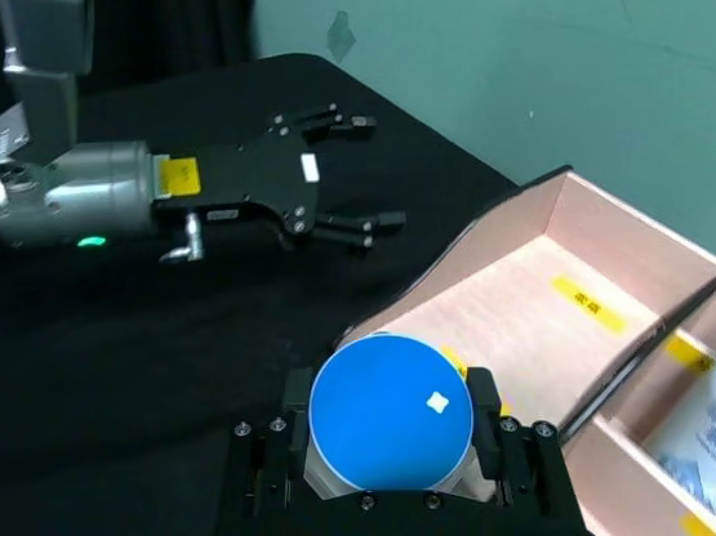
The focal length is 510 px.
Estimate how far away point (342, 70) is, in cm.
75.2
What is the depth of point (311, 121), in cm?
34.1
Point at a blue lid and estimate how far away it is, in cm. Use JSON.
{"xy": [390, 403], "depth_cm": 14.9}
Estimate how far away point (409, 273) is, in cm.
44.3
